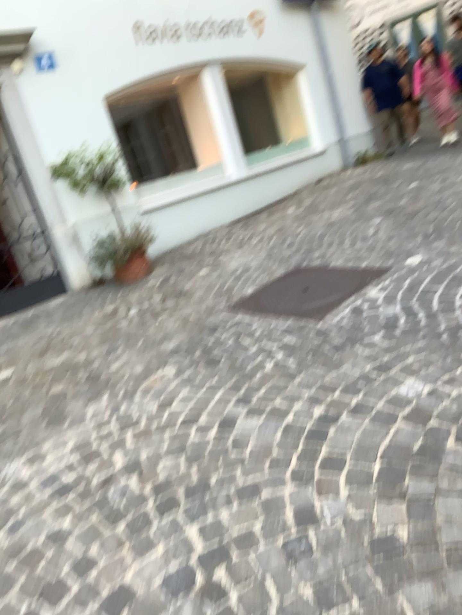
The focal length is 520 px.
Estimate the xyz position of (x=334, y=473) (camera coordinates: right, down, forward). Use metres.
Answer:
(0.36, 0.60, 1.80)

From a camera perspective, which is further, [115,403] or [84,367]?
[84,367]

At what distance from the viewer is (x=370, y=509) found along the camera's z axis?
1.60m

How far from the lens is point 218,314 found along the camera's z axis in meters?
3.62

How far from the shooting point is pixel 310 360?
262 cm

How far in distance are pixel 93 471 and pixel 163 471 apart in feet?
1.08

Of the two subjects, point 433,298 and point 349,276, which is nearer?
point 433,298

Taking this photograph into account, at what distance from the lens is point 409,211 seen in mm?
4711

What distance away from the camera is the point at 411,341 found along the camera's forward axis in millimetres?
2494

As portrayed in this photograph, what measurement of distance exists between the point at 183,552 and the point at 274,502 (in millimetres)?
335

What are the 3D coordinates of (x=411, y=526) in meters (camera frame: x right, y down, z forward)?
(0.53, 0.65, 1.51)

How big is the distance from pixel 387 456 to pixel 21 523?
1.38 m

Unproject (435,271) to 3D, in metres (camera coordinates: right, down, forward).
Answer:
(1.27, -0.18, 3.19)

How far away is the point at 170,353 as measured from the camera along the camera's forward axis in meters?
3.20

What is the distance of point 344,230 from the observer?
476 cm

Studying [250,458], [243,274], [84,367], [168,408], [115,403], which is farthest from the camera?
[243,274]

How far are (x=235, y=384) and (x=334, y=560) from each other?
1205mm

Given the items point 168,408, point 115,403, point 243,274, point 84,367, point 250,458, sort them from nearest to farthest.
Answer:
point 250,458 < point 168,408 < point 115,403 < point 84,367 < point 243,274

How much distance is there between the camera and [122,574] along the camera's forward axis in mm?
1617

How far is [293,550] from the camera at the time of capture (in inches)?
60.3

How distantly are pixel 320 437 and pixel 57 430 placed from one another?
1.35 meters

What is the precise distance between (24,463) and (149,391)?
0.70m

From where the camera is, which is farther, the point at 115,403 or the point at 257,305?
the point at 257,305
